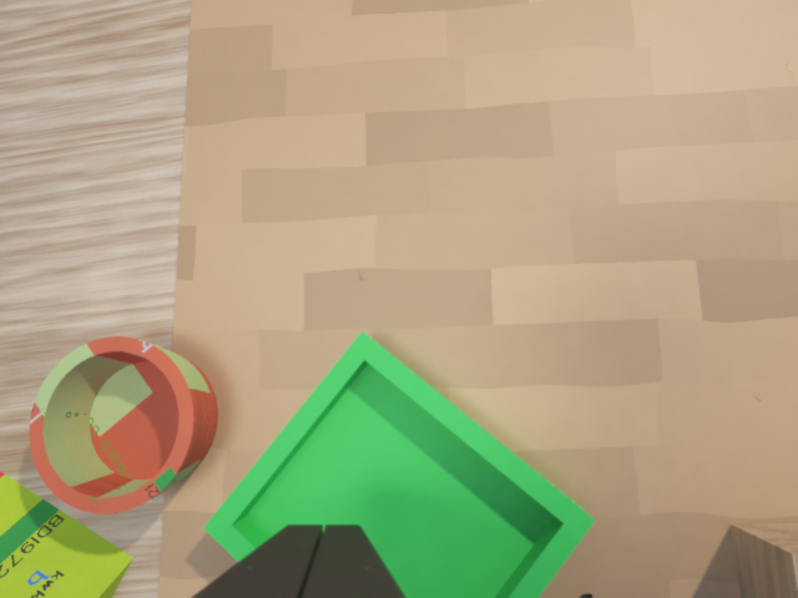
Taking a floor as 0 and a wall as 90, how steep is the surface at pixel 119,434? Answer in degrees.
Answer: 0
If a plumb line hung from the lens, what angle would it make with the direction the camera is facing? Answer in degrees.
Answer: 11
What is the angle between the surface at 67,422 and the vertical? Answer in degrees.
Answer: 7
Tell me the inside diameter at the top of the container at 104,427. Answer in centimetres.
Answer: 4.2
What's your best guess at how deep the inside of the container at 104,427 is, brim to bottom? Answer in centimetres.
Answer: 1.7
